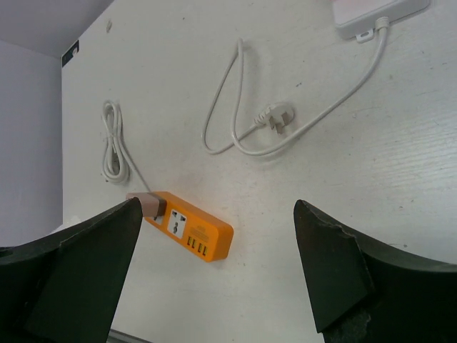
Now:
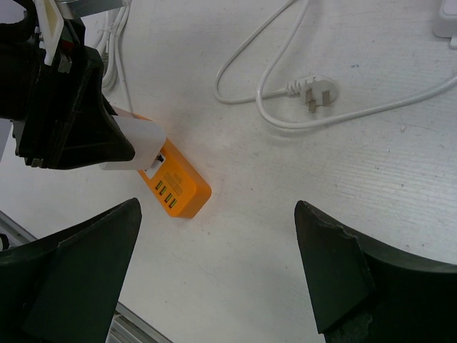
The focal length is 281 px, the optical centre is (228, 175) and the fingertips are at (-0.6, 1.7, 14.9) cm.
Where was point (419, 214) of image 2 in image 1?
[398, 177]
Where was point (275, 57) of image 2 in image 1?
[234, 106]
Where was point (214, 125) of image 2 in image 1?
[215, 174]
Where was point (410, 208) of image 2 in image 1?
[388, 175]
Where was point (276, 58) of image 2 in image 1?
[236, 106]
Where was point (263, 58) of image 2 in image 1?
[230, 107]
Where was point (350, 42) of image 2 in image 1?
[288, 69]
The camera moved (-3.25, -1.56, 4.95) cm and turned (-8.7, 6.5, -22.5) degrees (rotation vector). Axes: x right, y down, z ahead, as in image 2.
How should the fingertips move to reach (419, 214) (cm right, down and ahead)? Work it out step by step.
Same point in image 1: (398, 177)
Lens distortion: small
With the camera's turn undone = (398, 177) rotated by (8.7, -6.5, 22.5) degrees = (352, 191)
Shift in x = 352 - 419 = -67 px
Pixels from centre = 352 - 228 = 124 px
Depth = (focal length * move right - pixels from centre * move ahead) / shift = (281 * (-3.25) - 124 * 4.95) / (-67) = (-913.25 - 613.8) / (-67) = -1527.05 / (-67) = 22.8 cm
Right of the camera: about 15.7 cm
Down from the camera: about 3.2 cm
From the fingertips = (right, down, depth) - fingertips = (15.7, 3.2, 22.8) - (-0.6, 1.7, 14.9) = (16.3, 1.5, 7.9) cm
Would the fingertips close on that exact spot? no
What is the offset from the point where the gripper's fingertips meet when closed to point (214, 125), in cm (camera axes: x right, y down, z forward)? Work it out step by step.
Same point in image 1: (215, 174)
Lens distortion: small
With the camera's turn undone = (215, 174) rotated by (8.7, -6.5, 22.5) degrees = (193, 120)
Shift in x = 193 - 214 = -21 px
Pixels from centre = 193 - 228 = -35 px
Depth = (focal length * move right - pixels from centre * move ahead) / shift = (281 * (-3.25) - (-35) * 4.95) / (-21) = (-913.25 - (-173.25)) / (-21) = -740 / (-21) = 35.2 cm
Right of the camera = (x - centre x) * depth / focal length = (214 - 228) * 35.2 / 281 = -1.8 cm
Down from the camera = (y - centre y) * depth / focal length = (125 - 175) * 35.2 / 281 = -6.3 cm
From the fingertips = (right, down, depth) - fingertips = (-1.8, -6.3, 35.2) - (-0.6, 1.7, 14.9) = (-1.2, -8.0, 20.3) cm
Would the fingertips close on that exact spot? no
